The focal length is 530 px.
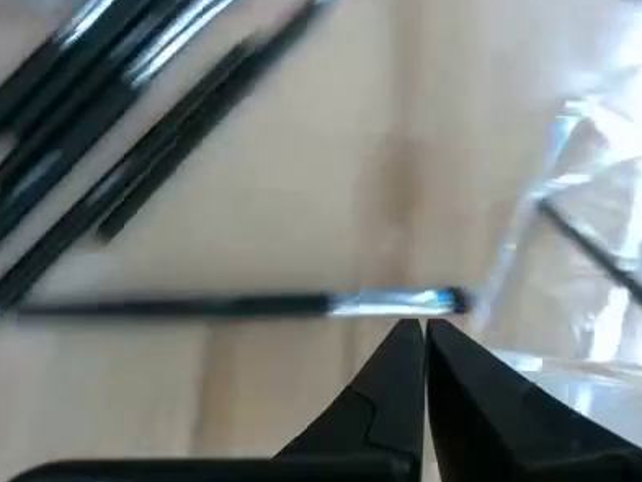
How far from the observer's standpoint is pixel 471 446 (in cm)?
7.3

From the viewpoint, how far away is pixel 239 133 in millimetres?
174

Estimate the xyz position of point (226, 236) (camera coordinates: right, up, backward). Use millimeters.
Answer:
(-28, 1, -168)

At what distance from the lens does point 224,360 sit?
162 millimetres

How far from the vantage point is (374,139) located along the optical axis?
0.618 ft

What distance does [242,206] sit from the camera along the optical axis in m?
0.171

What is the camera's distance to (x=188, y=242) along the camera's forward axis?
0.539ft

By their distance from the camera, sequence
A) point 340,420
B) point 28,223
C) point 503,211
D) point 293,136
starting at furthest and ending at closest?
point 503,211 → point 293,136 → point 28,223 → point 340,420

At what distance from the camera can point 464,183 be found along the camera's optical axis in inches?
7.76

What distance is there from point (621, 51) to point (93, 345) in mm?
246

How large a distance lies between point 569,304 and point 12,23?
0.684ft

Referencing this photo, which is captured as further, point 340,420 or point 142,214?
point 142,214

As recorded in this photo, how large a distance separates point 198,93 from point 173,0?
0.096 feet

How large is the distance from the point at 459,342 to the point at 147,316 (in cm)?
10.0

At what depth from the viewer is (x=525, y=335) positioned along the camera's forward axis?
0.196 m

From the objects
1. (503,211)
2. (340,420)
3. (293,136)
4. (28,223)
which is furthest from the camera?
(503,211)

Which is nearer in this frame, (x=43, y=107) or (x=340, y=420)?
(x=340, y=420)

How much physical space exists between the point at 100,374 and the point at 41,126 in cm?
7.0

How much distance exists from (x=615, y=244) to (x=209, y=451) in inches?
7.08

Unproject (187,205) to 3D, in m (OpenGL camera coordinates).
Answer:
(-0.039, 0.011, -0.166)

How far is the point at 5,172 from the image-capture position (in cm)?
15.1

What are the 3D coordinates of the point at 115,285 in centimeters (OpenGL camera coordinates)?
(-5.7, -1.3, -15.7)
